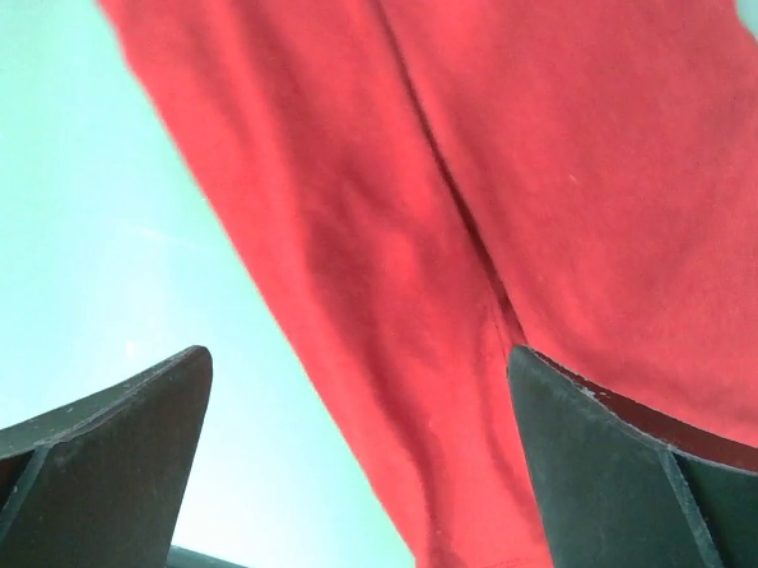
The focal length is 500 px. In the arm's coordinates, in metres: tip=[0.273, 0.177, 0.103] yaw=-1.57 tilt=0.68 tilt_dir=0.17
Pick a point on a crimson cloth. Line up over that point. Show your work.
Crimson cloth: at (454, 168)
Where the gripper would land: (385, 288)
Gap right in the picture ≈ 0.029 m
Gap up in the picture ≈ 0.055 m
Picture right, in the arm's axes = (cos(yaw), sin(yaw)) = (cos(-1.57), sin(-1.57)) = (0.001, -1.000)
Picture up, in the arm's axes = (-sin(yaw), cos(yaw)) = (1.000, 0.001)
Move = gap right × picture right + gap up × picture up = 0.029 × (0.001, -1.000) + 0.055 × (1.000, 0.001) = (0.055, -0.029) m
Goal = tip + move = (0.273, 0.177) + (0.055, -0.029) = (0.328, 0.148) m
Length of the move = √(0.055² + (-0.029)²) = 0.062 m
Lined up before the move (within 0.02 m)? 0.062 ≥ 0.02, so no
